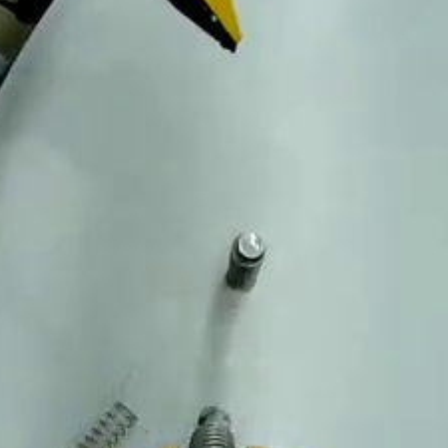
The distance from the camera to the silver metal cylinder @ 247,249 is 18.2 centimetres.
